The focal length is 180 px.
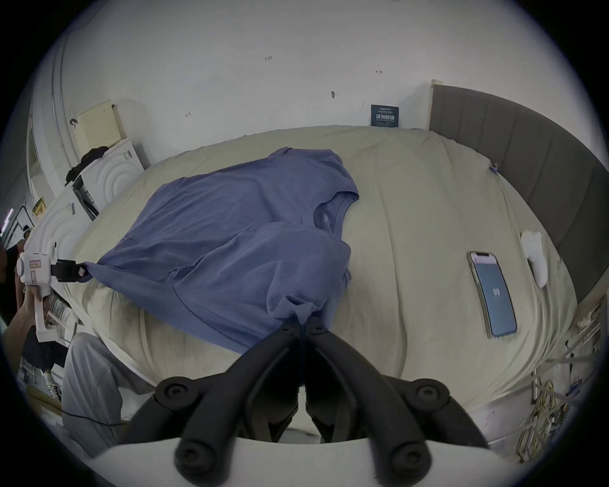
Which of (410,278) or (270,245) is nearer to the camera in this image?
(270,245)

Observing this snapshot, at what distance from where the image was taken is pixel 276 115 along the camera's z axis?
2.984 feet

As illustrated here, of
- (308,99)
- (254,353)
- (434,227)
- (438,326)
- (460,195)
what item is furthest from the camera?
(308,99)

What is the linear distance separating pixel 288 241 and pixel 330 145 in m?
0.507

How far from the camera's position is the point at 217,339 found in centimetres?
16.0

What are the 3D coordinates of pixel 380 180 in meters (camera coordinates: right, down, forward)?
(0.171, -0.142, 0.366)

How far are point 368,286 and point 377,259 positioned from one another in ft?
0.144

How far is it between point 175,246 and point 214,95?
116.1 centimetres

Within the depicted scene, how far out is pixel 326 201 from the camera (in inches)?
11.94

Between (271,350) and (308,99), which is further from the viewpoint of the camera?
(308,99)

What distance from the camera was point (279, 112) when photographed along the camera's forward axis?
892 mm

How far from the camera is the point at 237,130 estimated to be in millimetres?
977

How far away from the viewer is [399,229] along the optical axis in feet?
0.875

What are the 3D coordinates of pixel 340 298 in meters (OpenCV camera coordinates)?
(0.043, 0.065, 0.204)

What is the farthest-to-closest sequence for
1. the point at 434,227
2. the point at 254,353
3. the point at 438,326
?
1. the point at 434,227
2. the point at 438,326
3. the point at 254,353

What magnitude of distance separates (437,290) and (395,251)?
0.270 ft

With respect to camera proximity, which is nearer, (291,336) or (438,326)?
(291,336)

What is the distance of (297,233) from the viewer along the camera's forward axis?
7.30 inches

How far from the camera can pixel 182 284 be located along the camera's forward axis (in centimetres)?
19.4

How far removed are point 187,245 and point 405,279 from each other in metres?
0.316

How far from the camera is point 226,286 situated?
0.184 m

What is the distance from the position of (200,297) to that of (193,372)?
0.318 feet

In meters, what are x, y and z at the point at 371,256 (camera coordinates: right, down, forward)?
(0.093, 0.018, 0.240)
